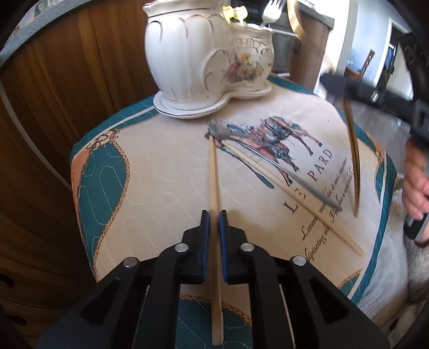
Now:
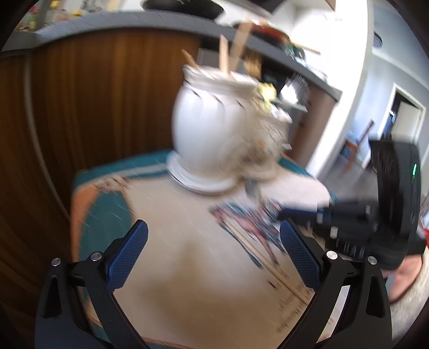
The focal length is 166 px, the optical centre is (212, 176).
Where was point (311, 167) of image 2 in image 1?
[315, 92]
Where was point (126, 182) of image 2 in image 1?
[115, 132]
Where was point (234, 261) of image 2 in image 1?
[240, 184]
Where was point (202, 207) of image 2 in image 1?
[196, 133]
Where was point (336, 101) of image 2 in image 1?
[329, 28]
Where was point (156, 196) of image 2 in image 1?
[147, 135]
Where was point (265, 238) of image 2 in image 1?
[273, 154]
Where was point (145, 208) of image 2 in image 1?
[137, 150]
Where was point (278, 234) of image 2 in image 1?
[287, 150]
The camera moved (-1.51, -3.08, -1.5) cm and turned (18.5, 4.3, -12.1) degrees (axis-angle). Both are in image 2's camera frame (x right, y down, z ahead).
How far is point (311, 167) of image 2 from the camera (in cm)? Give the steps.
Match in image 1: (315, 92)
Lens distortion: too large to triangulate
Depth ≈ 112.7 cm
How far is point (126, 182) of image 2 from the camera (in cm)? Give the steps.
Match in image 1: (115, 132)
Lens distortion: too large to triangulate
Depth ≈ 20.1 cm
